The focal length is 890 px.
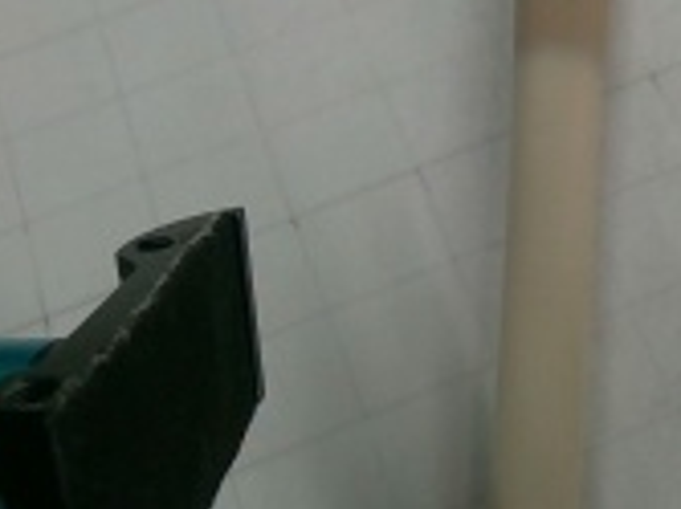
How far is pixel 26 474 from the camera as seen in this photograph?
0.068 m

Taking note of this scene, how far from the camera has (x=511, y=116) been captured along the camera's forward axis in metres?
0.163

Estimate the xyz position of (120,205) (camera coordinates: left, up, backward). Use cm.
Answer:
(4.0, 0.9, -17.5)

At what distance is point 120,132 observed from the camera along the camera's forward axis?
181mm

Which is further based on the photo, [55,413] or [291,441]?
[291,441]

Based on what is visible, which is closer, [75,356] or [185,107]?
[75,356]

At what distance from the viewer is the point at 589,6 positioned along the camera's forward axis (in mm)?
167

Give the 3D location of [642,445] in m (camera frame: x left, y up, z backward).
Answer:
(-0.048, -0.031, -0.137)

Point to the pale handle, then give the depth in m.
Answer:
(568, 205), 0.154 m

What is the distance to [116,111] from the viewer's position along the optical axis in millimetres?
183

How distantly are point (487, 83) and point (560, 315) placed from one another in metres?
0.048

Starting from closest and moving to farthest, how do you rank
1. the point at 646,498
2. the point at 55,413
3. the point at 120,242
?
the point at 55,413 → the point at 646,498 → the point at 120,242

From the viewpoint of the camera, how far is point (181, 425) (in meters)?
0.086

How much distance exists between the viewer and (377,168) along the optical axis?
0.166m

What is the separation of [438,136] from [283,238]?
0.034 m

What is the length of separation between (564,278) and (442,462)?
3.7cm

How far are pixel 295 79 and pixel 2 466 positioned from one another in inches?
4.70

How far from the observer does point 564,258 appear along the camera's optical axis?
5.95 inches
